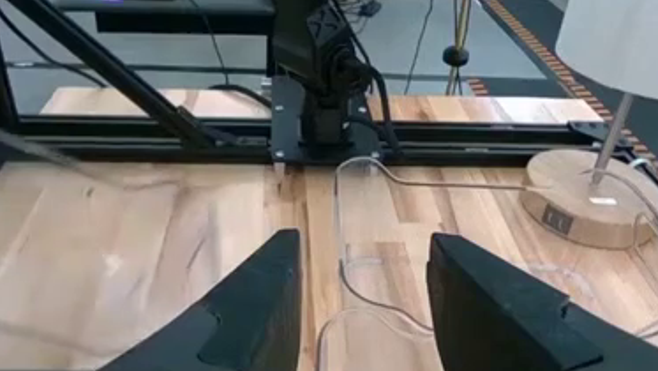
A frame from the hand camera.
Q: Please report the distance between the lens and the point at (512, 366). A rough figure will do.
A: I'd estimate 7 cm.
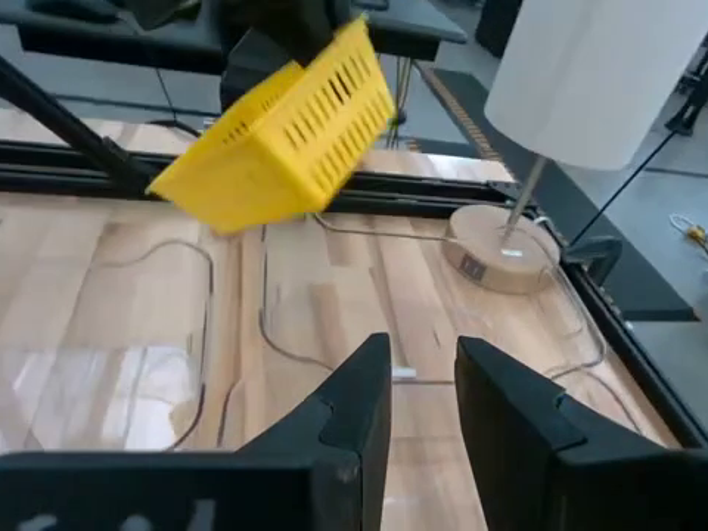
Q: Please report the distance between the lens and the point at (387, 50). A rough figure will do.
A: I'd estimate 86 cm.
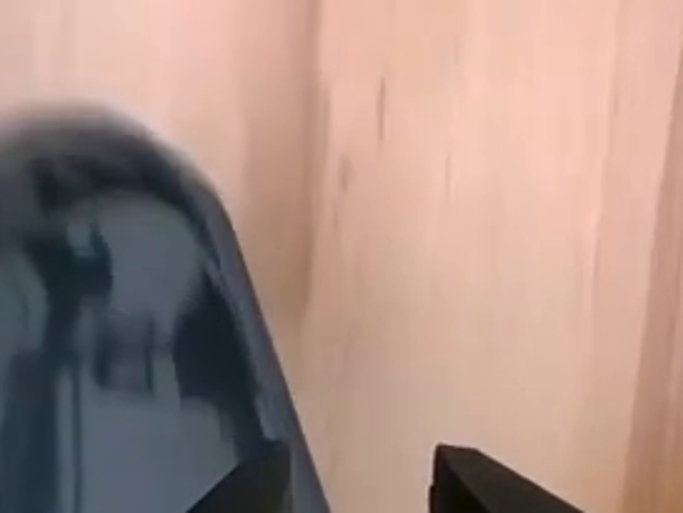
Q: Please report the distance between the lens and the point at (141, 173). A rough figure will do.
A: I'd estimate 25 cm.
